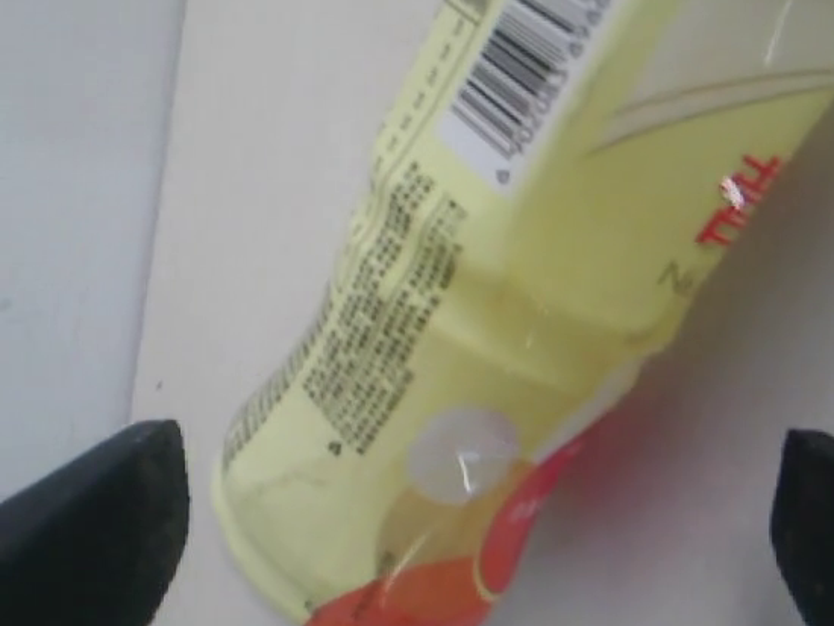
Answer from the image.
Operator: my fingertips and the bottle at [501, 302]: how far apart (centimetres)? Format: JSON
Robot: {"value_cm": 3.1}
